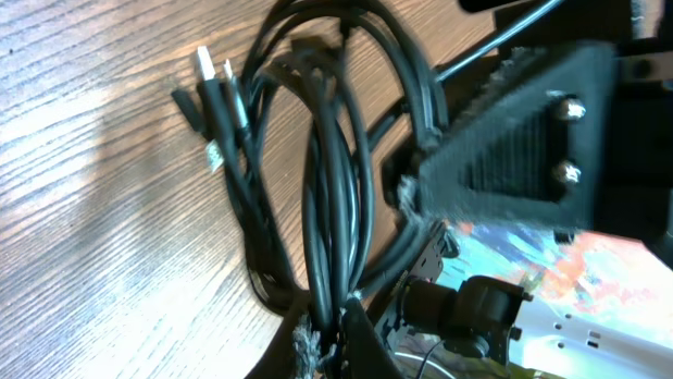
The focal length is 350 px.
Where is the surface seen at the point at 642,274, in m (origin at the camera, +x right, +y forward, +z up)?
(0.774, 0.893, -0.216)

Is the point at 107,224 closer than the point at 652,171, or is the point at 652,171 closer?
the point at 652,171

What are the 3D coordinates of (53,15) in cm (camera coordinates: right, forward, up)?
(-17.3, 21.2, 10.6)

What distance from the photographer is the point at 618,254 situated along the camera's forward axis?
35.48 inches

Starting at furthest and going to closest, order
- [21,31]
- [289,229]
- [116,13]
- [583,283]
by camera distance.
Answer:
1. [583,283]
2. [289,229]
3. [116,13]
4. [21,31]

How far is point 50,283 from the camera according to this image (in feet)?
0.724

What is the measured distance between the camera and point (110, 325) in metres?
0.248

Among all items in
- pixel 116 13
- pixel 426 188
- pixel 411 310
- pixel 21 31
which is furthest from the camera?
pixel 411 310

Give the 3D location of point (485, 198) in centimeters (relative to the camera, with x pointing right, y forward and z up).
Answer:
(4.5, 10.7, -0.3)

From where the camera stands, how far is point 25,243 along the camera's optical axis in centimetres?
21.0

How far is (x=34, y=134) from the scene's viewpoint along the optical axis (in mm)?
209

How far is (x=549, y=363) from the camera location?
34.6cm

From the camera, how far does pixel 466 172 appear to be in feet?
0.339

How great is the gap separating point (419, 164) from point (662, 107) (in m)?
0.094

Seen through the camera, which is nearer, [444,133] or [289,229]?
[444,133]

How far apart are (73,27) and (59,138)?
7.1 centimetres

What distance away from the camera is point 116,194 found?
0.803 feet

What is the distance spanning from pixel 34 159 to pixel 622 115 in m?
0.298

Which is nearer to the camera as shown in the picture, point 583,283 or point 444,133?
point 444,133

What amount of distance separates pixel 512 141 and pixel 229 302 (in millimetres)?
282

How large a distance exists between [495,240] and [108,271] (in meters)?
1.095

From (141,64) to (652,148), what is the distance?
29.0cm

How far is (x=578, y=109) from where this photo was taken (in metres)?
0.115
